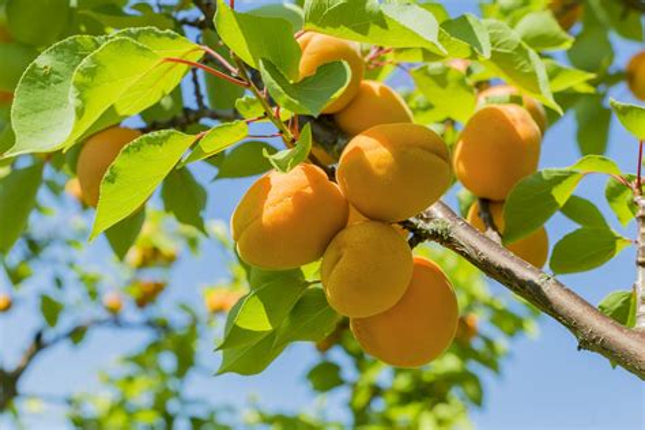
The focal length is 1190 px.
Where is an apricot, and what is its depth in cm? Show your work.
Location: (393, 170)
Edge pixels: (339, 183), (448, 158)
Apparent size = √((448 - 339)² + (183 - 158)²) = 112 px
Actual size ≈ 4.7 cm
Depth = focal length × actual size / apparent size = 1190 × 4.7 / 112 = 49.9 cm
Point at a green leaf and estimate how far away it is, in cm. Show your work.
Location: (48, 95)
Edge pixels: (23, 153), (75, 36)
Apparent size = √((75 - 23)² + (153 - 36)²) = 128 px
Actual size ≈ 4.9 cm
Depth = focal length × actual size / apparent size = 1190 × 4.9 / 128 = 45.6 cm
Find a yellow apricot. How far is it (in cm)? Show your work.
Location: (289, 218)
Edge pixels: (237, 248), (338, 188)
Apparent size = √((338 - 237)² + (248 - 188)²) = 117 px
Actual size ≈ 5.0 cm
Depth = focal length × actual size / apparent size = 1190 × 5.0 / 117 = 50.9 cm
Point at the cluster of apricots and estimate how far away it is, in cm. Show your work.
Location: (359, 218)
Edge pixels: (319, 36), (395, 365)
Apparent size = √((395 - 319)² + (365 - 36)²) = 338 px
Actual size ≈ 14.4 cm
Depth = focal length × actual size / apparent size = 1190 × 14.4 / 338 = 50.7 cm
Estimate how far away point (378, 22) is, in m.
0.479
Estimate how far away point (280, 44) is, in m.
0.494
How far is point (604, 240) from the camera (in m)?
0.602
